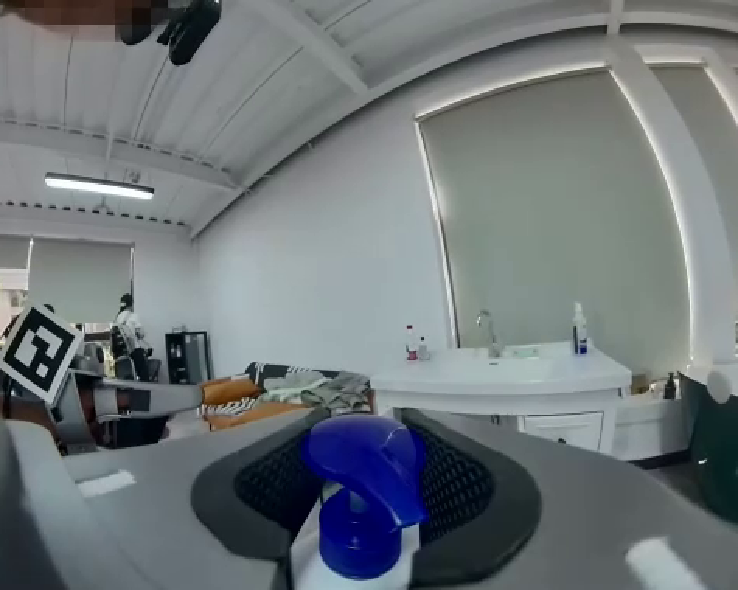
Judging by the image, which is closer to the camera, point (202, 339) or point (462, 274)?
point (462, 274)

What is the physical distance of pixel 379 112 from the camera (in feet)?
4.992

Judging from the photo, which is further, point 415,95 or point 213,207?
point 213,207

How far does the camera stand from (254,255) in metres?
2.323

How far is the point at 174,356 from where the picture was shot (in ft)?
8.783

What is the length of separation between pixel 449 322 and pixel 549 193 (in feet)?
3.250

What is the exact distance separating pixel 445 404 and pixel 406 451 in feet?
2.920

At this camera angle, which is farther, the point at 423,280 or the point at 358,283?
the point at 358,283

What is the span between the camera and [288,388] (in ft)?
4.919

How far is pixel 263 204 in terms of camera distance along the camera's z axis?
225.9cm

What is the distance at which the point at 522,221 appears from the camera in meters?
1.211

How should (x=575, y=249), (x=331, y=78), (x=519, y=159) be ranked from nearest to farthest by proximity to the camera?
(x=575, y=249) < (x=519, y=159) < (x=331, y=78)

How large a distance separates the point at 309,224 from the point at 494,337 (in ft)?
5.223

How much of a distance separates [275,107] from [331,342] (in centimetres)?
197.4

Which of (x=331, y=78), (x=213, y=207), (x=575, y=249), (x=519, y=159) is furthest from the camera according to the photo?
(x=213, y=207)

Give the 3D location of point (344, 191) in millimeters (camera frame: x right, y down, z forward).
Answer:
(-189, -790, 1689)

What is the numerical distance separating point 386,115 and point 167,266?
359.9 centimetres

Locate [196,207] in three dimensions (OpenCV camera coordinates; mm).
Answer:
(-2448, -1237, 2752)

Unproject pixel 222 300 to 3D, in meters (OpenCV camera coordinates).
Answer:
(-1.873, 0.077, 2.718)

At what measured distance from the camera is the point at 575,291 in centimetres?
106.5

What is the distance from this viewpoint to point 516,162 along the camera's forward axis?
1.202 meters

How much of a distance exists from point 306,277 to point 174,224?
9.790 ft

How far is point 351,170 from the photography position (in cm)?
165.2
